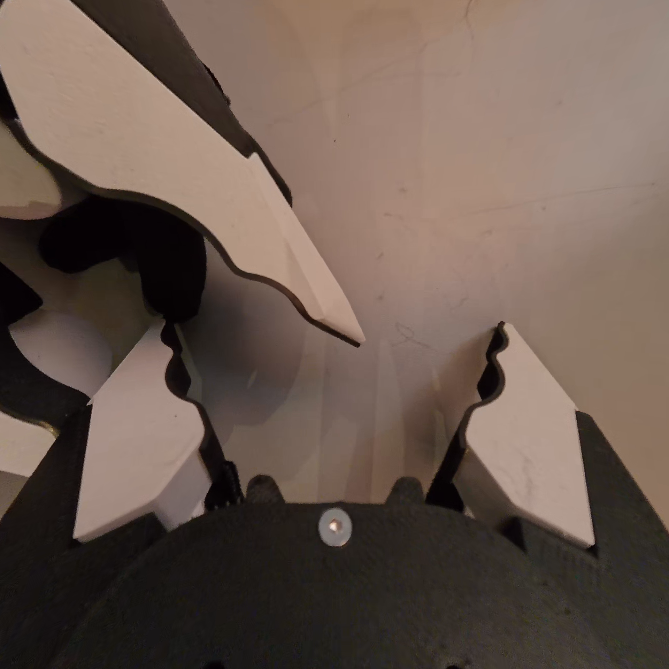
closer to camera: the spot at (335,66) or the spot at (394,554)?
Answer:
spot at (394,554)
Of the spot at (543,348) and the spot at (215,195), which one is farther from the camera?
Answer:
spot at (543,348)
Estimate how far from the lens the spot at (242,423) is. Use cm. A rough figure will do.
Answer:
13
Compute the depth of the spot at (424,488) in camera coordinates. Use cm. A rough figure will do.
Answer:
13
Camera-to-spot at (130,334) range? Use cm. A rough figure will do.
Answer:
14
